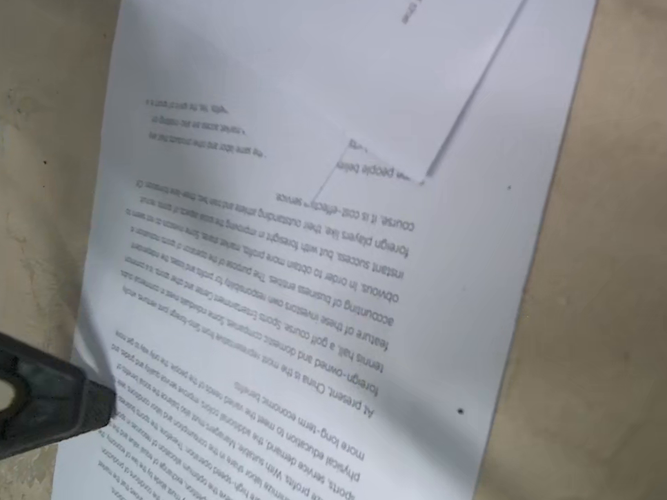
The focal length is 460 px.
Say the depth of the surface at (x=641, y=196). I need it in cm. About 9.6 centimeters
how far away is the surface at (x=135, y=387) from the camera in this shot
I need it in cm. About 20.8 centimeters
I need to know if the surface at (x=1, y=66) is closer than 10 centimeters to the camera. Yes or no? No
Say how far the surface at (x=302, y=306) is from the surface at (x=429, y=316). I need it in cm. About 4.6 centimeters
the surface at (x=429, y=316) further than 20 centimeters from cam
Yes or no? No
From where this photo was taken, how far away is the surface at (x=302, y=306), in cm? About 15.3 centimeters
